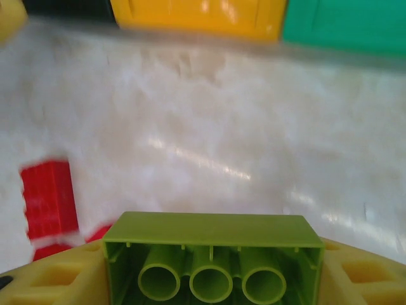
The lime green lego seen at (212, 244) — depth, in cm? 7.1
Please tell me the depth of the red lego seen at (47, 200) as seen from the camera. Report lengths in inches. 7.9
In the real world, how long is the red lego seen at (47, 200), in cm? 6.0
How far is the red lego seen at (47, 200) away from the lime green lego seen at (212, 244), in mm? 183
